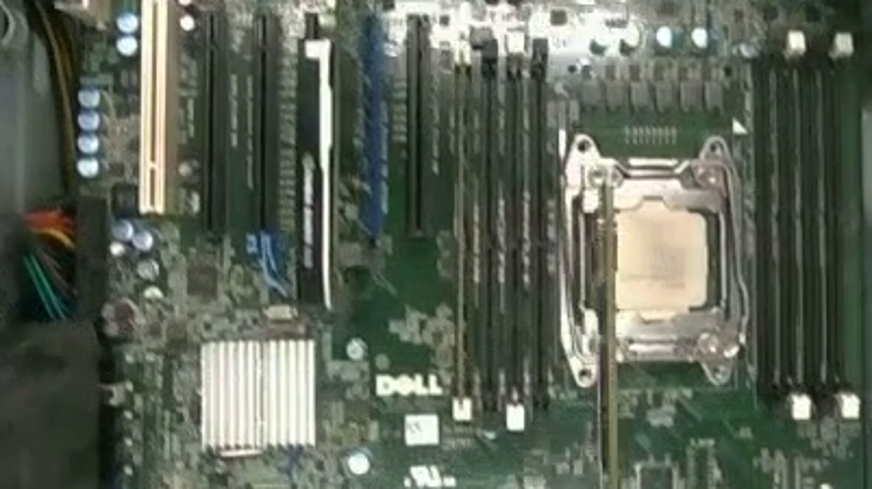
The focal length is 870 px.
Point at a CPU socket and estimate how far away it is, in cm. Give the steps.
Position in the image: (677, 277)
Opposite edges: (653, 362), (656, 160)
Size in the image = √((656 - 653)² + (362 - 160)²) = 202 px
True size ≈ 8.3 cm
Depth = focal length · true size / size in the image = 870 · 8.3 / 202 = 35.7 cm
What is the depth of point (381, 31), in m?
0.35
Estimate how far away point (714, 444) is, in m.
0.36
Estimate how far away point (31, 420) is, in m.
0.27
